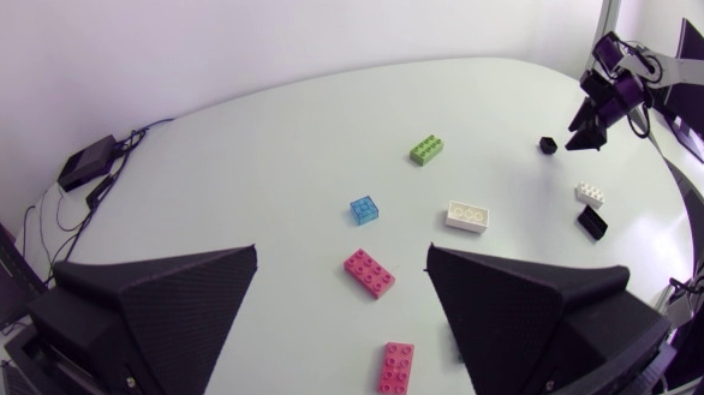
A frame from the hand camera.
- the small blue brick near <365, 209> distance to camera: 393 mm
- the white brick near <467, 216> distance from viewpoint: 382 mm
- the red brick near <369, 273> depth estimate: 332 mm
